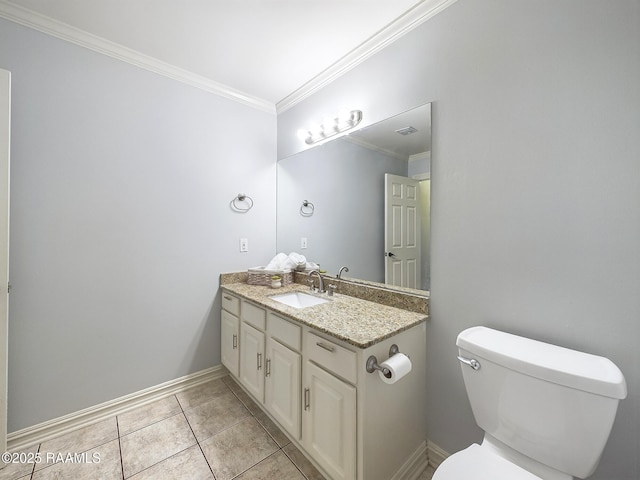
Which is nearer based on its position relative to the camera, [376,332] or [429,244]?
[376,332]

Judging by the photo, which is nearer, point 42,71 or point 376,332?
point 376,332

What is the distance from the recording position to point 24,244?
147cm

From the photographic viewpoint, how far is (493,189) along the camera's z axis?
119cm

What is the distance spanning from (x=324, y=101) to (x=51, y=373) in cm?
255

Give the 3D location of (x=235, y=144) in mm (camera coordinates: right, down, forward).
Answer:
(-739, -835, 2270)

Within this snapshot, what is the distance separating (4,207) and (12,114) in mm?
548

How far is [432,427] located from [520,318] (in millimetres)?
787

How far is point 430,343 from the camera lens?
141 centimetres

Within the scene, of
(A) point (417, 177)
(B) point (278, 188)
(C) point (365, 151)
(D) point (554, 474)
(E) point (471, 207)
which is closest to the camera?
(D) point (554, 474)

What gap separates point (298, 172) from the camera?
2346 millimetres

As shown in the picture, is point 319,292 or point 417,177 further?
point 319,292

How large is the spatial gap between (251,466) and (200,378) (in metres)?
0.96

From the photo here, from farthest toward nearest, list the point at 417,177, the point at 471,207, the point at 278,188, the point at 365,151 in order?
the point at 278,188 → the point at 365,151 → the point at 417,177 → the point at 471,207

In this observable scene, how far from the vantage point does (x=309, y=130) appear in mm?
2145

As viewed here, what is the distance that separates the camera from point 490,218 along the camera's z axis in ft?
3.95

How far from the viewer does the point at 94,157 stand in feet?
5.45

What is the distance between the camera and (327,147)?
2.06m

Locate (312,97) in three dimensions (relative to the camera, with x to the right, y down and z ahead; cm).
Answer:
(-6, -118, 215)

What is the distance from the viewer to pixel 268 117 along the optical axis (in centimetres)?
249

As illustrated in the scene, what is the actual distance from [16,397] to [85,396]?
308 mm

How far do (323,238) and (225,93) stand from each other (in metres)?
1.48

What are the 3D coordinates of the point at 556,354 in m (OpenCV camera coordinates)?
(0.85, 0.41, 0.93)
